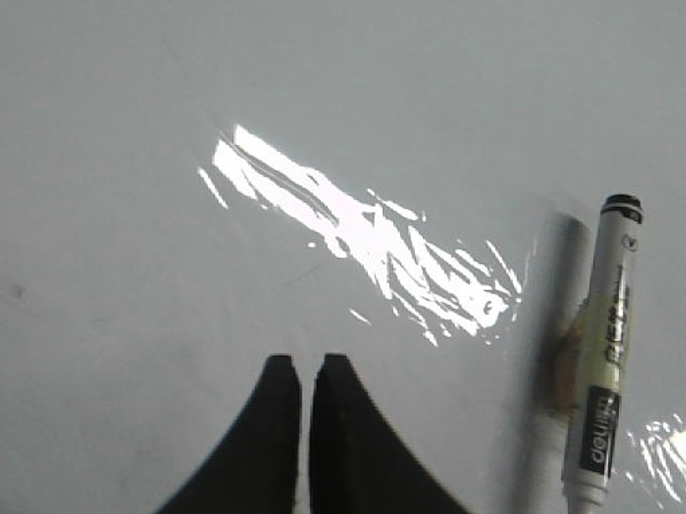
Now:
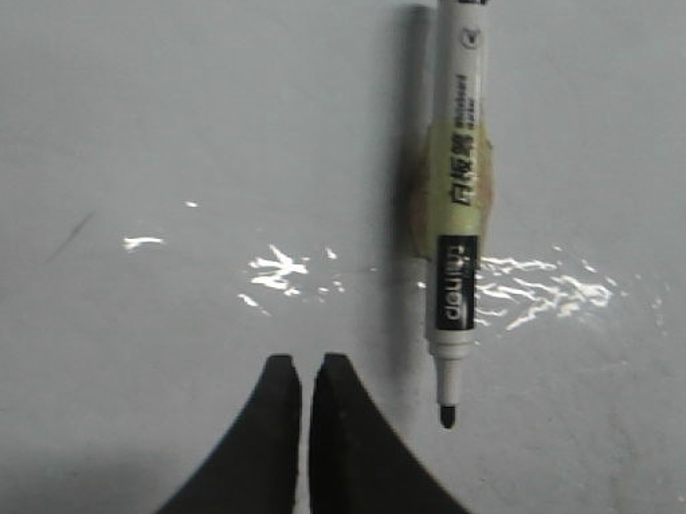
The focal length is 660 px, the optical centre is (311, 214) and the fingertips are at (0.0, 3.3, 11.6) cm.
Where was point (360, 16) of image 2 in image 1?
[535, 208]
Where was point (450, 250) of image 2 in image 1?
[600, 400]
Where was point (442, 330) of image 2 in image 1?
[585, 470]
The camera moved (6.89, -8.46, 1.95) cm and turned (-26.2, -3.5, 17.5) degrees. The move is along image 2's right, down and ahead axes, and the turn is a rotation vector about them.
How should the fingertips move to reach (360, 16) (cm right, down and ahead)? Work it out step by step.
Same point in image 1: (535, 208)
Lens distortion: small
Corrected for the turn = (535, 208) rotated by (26.2, 3.5, -17.5) degrees = (552, -209)
Parallax in y = -209 - 16 = -225 px
Pixels from centre = -209 - 214 = -423 px
Depth = (focal length · move down - pixels from centre · move ahead) / parallax = (660 · (-8.46) - (-423) · 1.95) / (-225) = (-5583.6 - (-824.85)) / (-225) = -4758.75 / (-225) = 21.1 cm
Right of the camera = (x - centre x) · depth / focal length = (360 - 311) · 21.1 / 660 = 1.6 cm
Down from the camera = (y - centre y) · depth / focal length = (16 - 214) · 21.1 / 660 = -6.3 cm
Offset = (right, down, depth) - fingertips = (1.6, -6.3, 21.1) - (0.0, 3.3, 11.6) = (1.6, -9.6, 9.5) cm
Between the fingers? no
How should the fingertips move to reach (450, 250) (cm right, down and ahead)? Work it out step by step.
Same point in image 1: (600, 400)
Lens distortion: small
Corrected for the turn = (600, 400) rotated by (26.2, 3.5, -17.5) degrees = (649, -9)
Parallax in y = -9 - 250 = -259 px
Pixels from centre = -9 - 214 = -223 px
Depth = (focal length · move down - pixels from centre · move ahead) / parallax = (660 · (-8.46) - (-223) · 1.95) / (-259) = (-5583.6 - (-434.85)) / (-259) = -5148.75 / (-259) = 19.9 cm
Right of the camera = (x - centre x) · depth / focal length = (450 - 311) · 19.9 / 660 = 4.2 cm
Down from the camera = (y - centre y) · depth / focal length = (250 - 214) · 19.9 / 660 = 1.1 cm
Offset = (right, down, depth) - fingertips = (4.2, 1.1, 19.9) - (0.0, 3.3, 11.6) = (4.2, -2.2, 8.3) cm
Between the fingers? no
